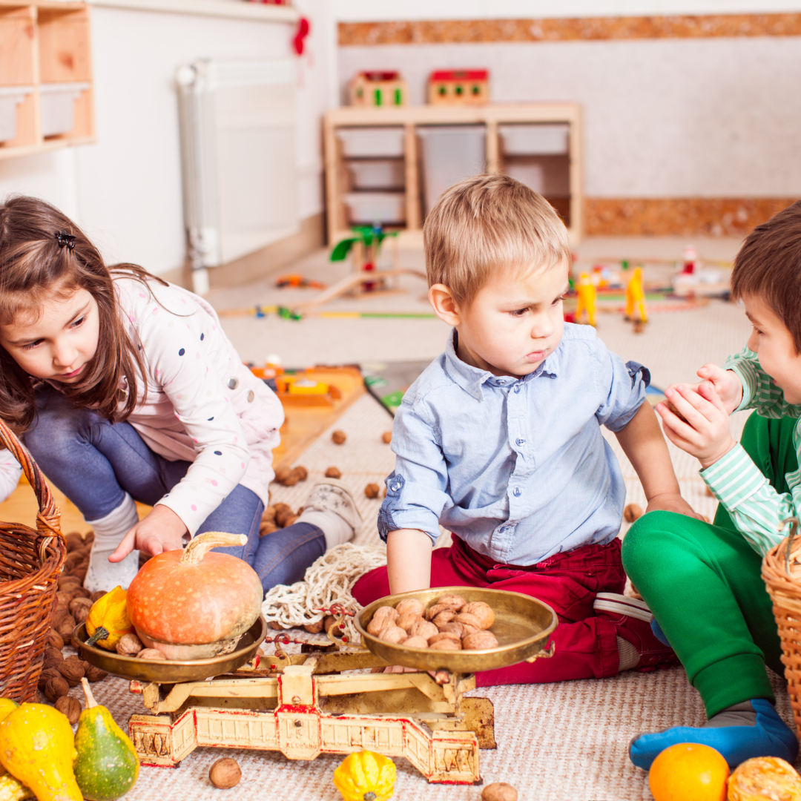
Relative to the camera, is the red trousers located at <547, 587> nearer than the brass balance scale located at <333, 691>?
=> Nope.
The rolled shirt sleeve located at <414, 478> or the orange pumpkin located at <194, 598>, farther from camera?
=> Of the rolled shirt sleeve located at <414, 478> and the orange pumpkin located at <194, 598>, the camera is farther from the rolled shirt sleeve.
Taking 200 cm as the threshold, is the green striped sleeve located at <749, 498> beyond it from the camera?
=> Nope.
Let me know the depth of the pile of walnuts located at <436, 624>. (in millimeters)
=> The depth of the pile of walnuts located at <436, 624> is 1419 mm.
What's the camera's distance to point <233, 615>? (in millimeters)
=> Point <233, 615> appears at a camera distance of 1429 mm.
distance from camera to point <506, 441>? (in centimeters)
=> Relative to the camera, point <506, 441> sits at a depth of 163.9 cm.
